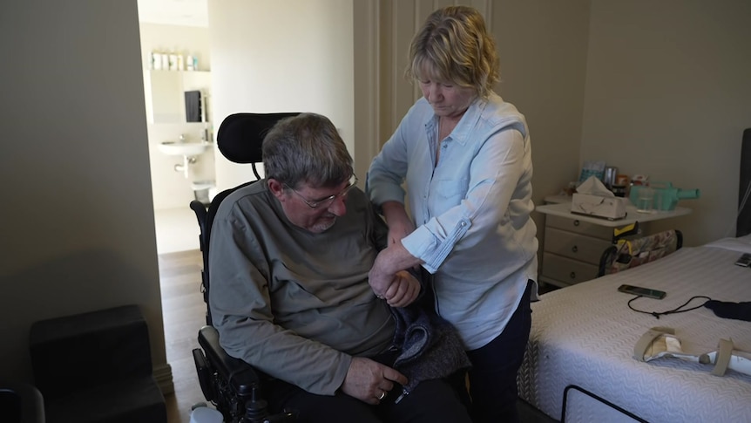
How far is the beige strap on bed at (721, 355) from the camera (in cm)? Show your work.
Edge pixels: (726, 339), (720, 376)
Real span across the view ≈ 9.8 cm
Apparent span = sqrt((726 - 720)^2 + (376 - 339)^2) = 37 px
Focal length ≈ 520 px
Distance from the camera = focal length * real span / apparent span = 520 * 9.8 / 37 = 137.7 cm
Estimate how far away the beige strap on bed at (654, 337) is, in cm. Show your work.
Edge pixels: (633, 356), (673, 328)
Real span across the view ≈ 13.7 cm
Apparent span = sqrt((673 - 633)^2 + (356 - 328)^2) = 49 px
Distance from the camera = focal length * real span / apparent span = 520 * 13.7 / 49 = 145.4 cm
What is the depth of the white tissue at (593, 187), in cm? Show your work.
Edge pixels: (575, 190), (615, 195)
Real span across the view ≈ 21.8 cm
Apparent span = sqrt((615 - 575)^2 + (195 - 190)^2) = 40 px
Distance from the camera = focal length * real span / apparent span = 520 * 21.8 / 40 = 283.4 cm
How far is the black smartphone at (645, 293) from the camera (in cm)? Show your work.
Edge pixels: (617, 287), (666, 296)
Real span across the view ≈ 18.2 cm
Apparent span = sqrt((666 - 617)^2 + (296 - 287)^2) = 50 px
Distance from the camera = focal length * real span / apparent span = 520 * 18.2 / 50 = 189.3 cm
